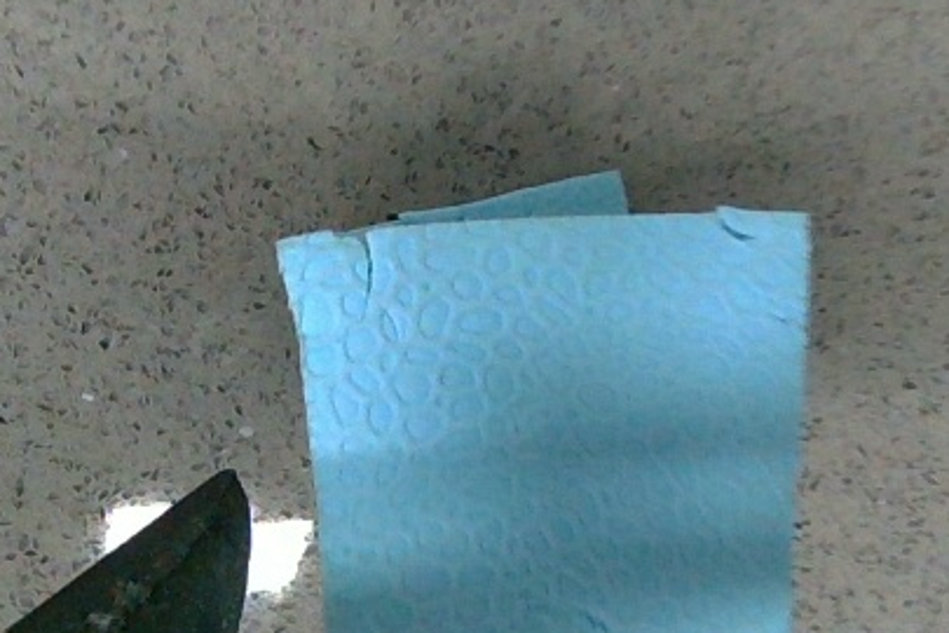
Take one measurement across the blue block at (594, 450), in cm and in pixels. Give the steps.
Actual span ≈ 5.5 cm
Edge pixels: (316, 477), (797, 431)
Apparent span = sqrt((797 - 316)^2 + (477 - 431)^2) = 483 px
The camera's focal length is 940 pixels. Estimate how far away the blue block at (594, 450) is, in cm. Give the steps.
Depth = focal length * actual span / apparent span = 940 * 5.5 / 483 = 10.7 cm
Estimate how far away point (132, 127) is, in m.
0.208
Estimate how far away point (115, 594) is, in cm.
7.8
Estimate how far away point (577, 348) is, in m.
0.105
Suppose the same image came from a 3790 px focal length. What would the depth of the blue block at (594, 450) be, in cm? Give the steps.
Depth = focal length * actual span / apparent span = 3790 * 5.5 / 483 = 43.2 cm
